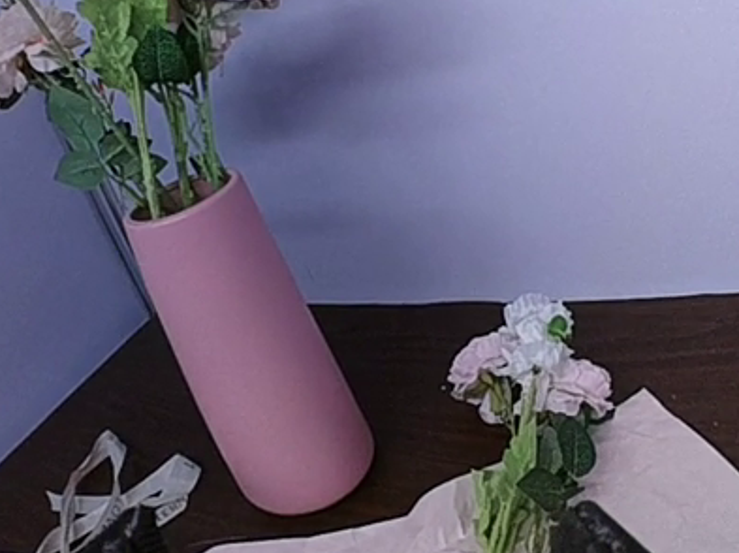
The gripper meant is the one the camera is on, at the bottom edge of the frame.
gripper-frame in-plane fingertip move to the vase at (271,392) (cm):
left: 5.7; down: 20.8
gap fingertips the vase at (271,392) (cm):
35.3
